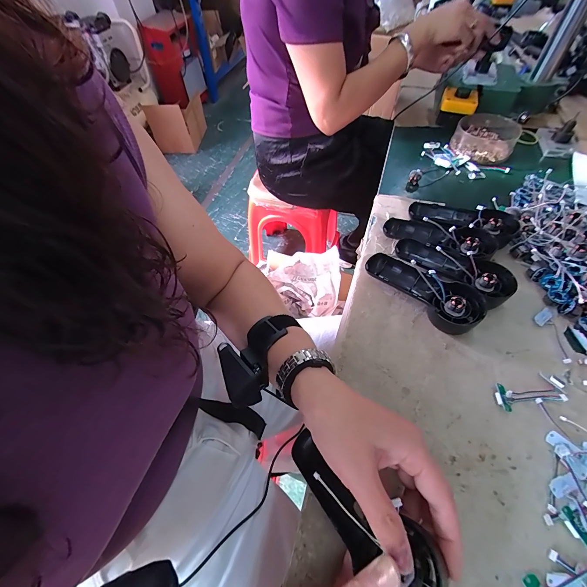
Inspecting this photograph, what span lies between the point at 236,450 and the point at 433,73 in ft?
2.963

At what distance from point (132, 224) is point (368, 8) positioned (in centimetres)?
83.6

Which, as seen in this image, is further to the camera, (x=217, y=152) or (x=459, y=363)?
(x=217, y=152)

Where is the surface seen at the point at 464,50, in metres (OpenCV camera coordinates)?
(0.373, -0.530, 0.629)

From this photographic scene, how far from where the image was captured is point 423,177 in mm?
533

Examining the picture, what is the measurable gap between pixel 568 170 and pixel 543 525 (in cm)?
63.8

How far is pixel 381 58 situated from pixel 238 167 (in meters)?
1.447

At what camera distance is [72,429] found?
0.477 feet

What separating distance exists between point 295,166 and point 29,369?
0.763m

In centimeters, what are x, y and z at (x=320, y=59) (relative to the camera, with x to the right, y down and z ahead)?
(5.2, -45.7, 56.2)

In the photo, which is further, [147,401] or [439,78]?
[439,78]

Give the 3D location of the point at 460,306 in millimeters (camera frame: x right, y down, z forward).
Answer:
(201, 16, 347)

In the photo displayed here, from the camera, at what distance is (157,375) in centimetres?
18.0

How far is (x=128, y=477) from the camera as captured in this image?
0.178 m

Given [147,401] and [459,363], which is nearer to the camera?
[147,401]

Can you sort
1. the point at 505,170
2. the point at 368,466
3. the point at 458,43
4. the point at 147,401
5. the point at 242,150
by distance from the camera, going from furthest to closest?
the point at 242,150
the point at 458,43
the point at 505,170
the point at 368,466
the point at 147,401

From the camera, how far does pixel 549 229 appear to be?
419mm

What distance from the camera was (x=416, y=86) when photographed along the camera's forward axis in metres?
0.779

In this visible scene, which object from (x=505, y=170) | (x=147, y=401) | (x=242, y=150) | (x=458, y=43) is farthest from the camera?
(x=242, y=150)

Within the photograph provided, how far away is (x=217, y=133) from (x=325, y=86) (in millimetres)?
1873

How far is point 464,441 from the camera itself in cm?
29.4

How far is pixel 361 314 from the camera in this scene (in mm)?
380

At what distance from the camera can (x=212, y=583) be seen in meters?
0.333
